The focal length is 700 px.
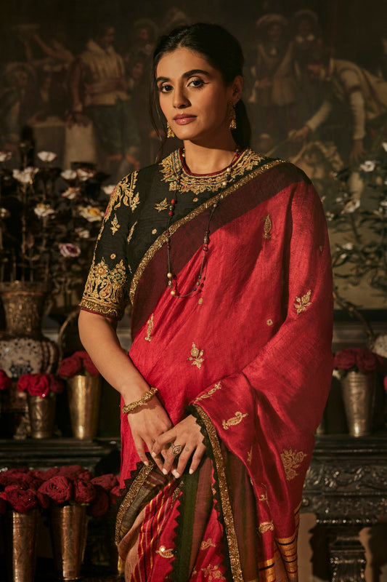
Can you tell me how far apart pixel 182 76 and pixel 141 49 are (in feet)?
7.62

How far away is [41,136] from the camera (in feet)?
11.6

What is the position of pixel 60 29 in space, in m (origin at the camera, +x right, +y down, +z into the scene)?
(-0.68, -1.33, 3.58)

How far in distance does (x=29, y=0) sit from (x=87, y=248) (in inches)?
52.1

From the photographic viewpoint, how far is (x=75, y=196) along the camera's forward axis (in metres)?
3.38

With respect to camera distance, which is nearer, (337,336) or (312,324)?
(312,324)

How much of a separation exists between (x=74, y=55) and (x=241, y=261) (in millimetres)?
2576

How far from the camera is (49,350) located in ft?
10.2

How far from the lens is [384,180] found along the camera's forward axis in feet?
11.4

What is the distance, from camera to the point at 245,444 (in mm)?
1254

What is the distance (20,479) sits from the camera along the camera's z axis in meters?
2.41

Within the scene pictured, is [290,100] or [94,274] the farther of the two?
[290,100]

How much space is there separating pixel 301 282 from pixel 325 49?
2.52 m

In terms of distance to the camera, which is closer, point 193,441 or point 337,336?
point 193,441

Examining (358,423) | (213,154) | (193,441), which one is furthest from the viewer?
(358,423)

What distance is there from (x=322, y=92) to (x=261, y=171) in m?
2.23

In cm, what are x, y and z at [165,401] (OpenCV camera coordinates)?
(-5, 21, 134)

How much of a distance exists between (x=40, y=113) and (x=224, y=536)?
2773 millimetres

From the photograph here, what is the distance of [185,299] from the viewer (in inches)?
54.2

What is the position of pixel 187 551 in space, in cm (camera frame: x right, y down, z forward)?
(-1, 46, 125)

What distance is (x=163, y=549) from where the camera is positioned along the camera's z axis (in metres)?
1.27

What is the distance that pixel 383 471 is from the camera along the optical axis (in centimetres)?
285

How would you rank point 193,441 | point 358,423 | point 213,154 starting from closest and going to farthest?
point 193,441 → point 213,154 → point 358,423
